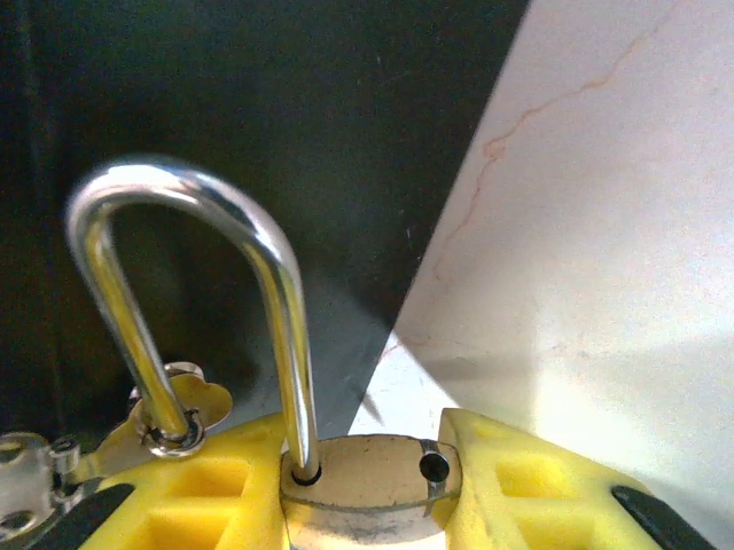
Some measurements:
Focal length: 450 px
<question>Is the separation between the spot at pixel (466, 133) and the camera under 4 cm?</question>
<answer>no</answer>
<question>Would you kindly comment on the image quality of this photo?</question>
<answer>Slightly grainy and a little soft.</answer>
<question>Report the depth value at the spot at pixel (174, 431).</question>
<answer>7.2 cm</answer>
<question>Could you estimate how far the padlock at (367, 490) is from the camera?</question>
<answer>7.3 cm</answer>
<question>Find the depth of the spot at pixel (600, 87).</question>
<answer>6.9 cm</answer>
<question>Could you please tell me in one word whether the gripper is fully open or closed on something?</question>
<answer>Closed</answer>
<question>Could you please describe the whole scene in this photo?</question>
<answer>A yellow gripper is holding a metal padlock with its shiny shackle swung open, and the shackle passes through a small metal fitting. Behind it are a dark, flat surface on the left and a pale surface with reddish vein-like lines on the right.</answer>
